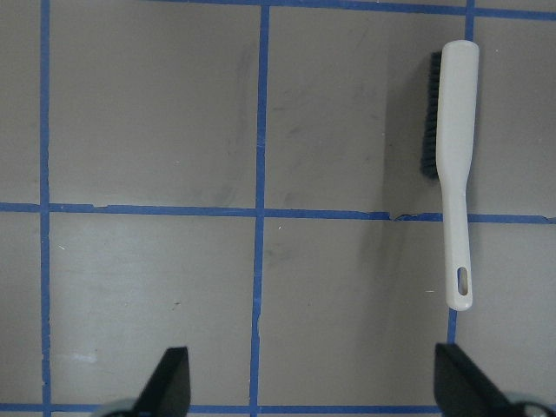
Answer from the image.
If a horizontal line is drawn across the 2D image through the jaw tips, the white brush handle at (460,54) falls above it.
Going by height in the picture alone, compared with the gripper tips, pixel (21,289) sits higher.
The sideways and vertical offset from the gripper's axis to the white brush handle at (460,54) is 17.5 cm right and 19.4 cm up.
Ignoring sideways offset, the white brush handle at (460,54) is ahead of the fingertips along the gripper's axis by 27.3 cm.
